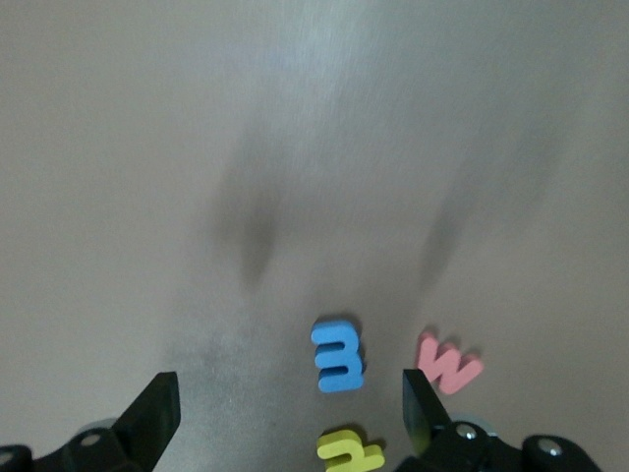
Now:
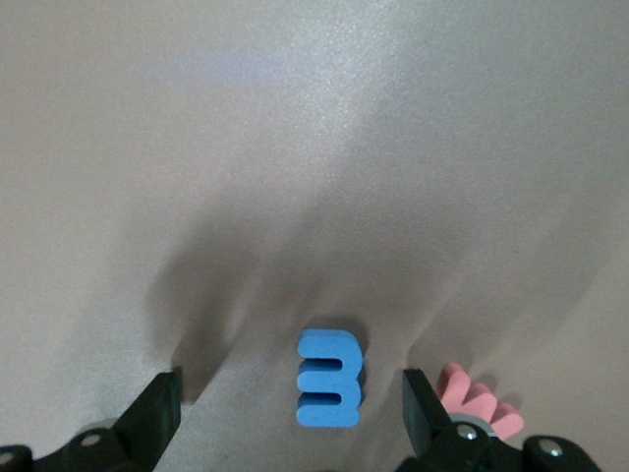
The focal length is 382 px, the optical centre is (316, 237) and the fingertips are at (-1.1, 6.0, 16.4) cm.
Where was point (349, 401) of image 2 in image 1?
[354, 370]
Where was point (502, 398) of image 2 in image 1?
[466, 352]
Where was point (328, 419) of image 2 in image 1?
[341, 385]
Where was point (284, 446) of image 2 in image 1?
[315, 409]
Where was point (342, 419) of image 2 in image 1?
[351, 383]
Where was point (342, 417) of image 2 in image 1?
[351, 382]
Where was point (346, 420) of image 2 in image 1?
[354, 384]
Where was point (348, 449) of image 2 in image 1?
[360, 405]
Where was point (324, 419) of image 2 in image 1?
[339, 385]
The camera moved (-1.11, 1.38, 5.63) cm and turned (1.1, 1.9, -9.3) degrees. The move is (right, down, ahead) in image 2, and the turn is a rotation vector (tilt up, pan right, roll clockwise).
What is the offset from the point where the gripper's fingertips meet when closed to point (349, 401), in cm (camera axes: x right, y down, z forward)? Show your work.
Match in image 1: (354, 370)
Lens distortion: small
With the camera's turn undone = (354, 370) rotated by (-1.1, -1.9, 9.3) degrees = (319, 381)
Shift in x = 319 - 349 = -30 px
Pixels from centre = 319 - 316 = 3 px
Depth = (focal length * move right - pixels from centre * move ahead) / shift = (382 * (-1.11) - 3 * 5.63) / (-30) = (-424.02 - 16.89) / (-30) = -440.91 / (-30) = 14.7 cm
Right of the camera = (x - centre x) * depth / focal length = (349 - 316) * 14.7 / 382 = 1.3 cm
Down from the camera = (y - centre y) * depth / focal length = (401 - 237) * 14.7 / 382 = 6.3 cm
From the fingertips = (right, down, depth) - fingertips = (1.3, 6.3, 14.7) - (-1.1, 6.0, 16.4) = (2.4, 0.3, -1.7) cm
Between the fingers? maybe
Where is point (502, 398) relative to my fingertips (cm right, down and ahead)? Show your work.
Match in image 1: (466, 352)
Lens distortion: small
With the camera's turn undone = (466, 352) rotated by (-1.1, -1.9, 9.3) degrees = (432, 380)
Shift in x = 432 - 502 = -70 px
Pixels from centre = 432 - 316 = 116 px
Depth = (focal length * move right - pixels from centre * move ahead) / shift = (382 * (-1.11) - 116 * 5.63) / (-70) = (-424.02 - 653.08) / (-70) = -1077.1 / (-70) = 15.4 cm
Right of the camera = (x - centre x) * depth / focal length = (502 - 316) * 15.4 / 382 = 7.5 cm
Down from the camera = (y - centre y) * depth / focal length = (398 - 237) * 15.4 / 382 = 6.5 cm
From the fingertips = (right, down, depth) - fingertips = (7.5, 6.5, 15.4) - (-1.1, 6.0, 16.4) = (8.6, 0.5, -1.0) cm
Between the fingers? no
